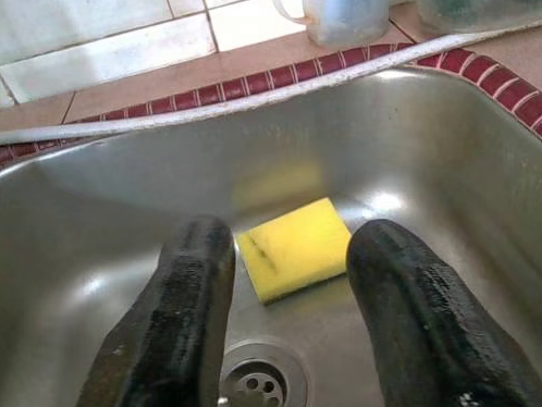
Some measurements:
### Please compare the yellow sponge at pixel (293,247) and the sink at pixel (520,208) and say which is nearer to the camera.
The sink

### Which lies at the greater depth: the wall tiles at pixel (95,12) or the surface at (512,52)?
The wall tiles at pixel (95,12)

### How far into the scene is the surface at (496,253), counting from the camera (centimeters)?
31.2 cm

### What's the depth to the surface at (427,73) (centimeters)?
31.5 cm

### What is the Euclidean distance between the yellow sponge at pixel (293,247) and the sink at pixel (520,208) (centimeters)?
17.8 cm

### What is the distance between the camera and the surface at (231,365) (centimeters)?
34.7 cm

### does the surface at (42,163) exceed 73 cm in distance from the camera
No

